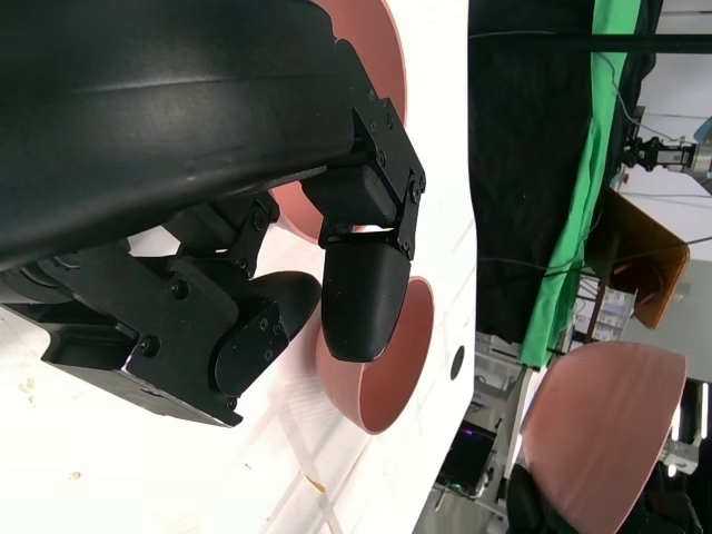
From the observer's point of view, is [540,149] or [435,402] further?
[540,149]

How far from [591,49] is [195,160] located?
0.78 m

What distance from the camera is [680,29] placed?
150.3 cm

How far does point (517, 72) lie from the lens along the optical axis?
748 millimetres

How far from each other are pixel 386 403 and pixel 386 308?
23.4 cm

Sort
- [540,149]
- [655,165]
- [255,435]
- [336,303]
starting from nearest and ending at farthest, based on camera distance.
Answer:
[336,303] → [255,435] → [540,149] → [655,165]

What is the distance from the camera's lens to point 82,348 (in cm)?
7.9

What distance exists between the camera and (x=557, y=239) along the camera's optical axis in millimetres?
897

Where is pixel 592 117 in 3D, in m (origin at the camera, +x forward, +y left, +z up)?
(0.744, -0.392, 0.255)

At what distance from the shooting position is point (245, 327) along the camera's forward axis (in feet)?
0.32

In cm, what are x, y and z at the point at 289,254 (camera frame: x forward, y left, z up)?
(27.6, 4.5, 0.8)

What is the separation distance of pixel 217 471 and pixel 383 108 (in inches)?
9.22

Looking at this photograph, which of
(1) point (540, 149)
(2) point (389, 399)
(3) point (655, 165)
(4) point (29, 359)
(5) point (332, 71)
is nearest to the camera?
(5) point (332, 71)

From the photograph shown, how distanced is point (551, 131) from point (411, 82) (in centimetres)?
52.6

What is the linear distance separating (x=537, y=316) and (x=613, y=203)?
40.6 cm

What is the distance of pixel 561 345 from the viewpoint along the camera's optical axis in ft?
3.87

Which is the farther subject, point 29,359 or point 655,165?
point 655,165

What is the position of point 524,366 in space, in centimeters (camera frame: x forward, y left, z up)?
(123.0, -45.4, -27.8)

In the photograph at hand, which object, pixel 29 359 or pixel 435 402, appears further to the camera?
pixel 435 402

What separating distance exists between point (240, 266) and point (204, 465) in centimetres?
18.3

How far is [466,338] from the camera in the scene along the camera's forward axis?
2.418ft

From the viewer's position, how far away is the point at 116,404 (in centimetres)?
18.7

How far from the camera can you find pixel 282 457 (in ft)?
1.05
